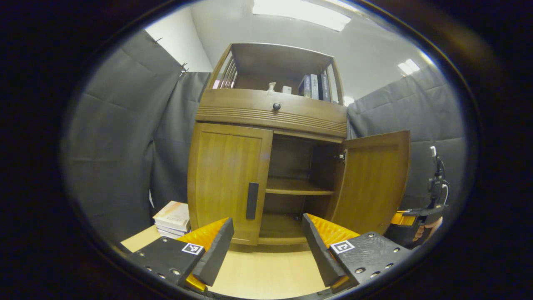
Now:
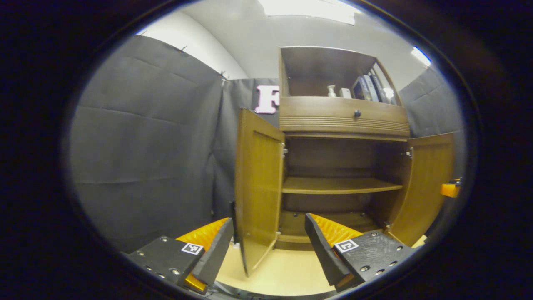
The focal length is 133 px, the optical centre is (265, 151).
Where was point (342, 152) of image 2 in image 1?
[274, 150]
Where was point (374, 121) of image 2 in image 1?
[299, 116]
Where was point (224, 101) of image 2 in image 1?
[175, 92]
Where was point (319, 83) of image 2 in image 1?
[267, 80]
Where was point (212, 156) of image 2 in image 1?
[153, 145]
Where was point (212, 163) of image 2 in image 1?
[152, 152]
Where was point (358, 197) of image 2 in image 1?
[291, 199]
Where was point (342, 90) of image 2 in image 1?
[284, 87]
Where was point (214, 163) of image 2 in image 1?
[154, 152]
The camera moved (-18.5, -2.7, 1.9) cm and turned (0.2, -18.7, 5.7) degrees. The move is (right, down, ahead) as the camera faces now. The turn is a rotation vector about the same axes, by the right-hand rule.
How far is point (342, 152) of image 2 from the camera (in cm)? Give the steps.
Match in image 1: (274, 150)
Lens distortion: too large to triangulate
Depth ≈ 79.6 cm
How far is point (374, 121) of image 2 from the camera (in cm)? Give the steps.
Match in image 1: (299, 116)
Lens distortion: too large to triangulate
Depth ≈ 40.7 cm
